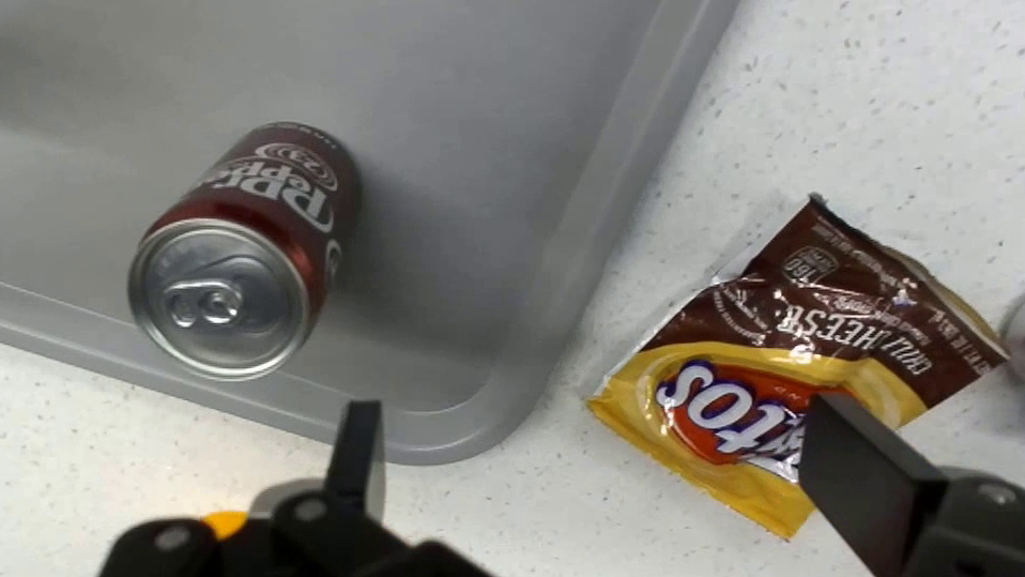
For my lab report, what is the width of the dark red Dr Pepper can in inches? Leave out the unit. 2.1
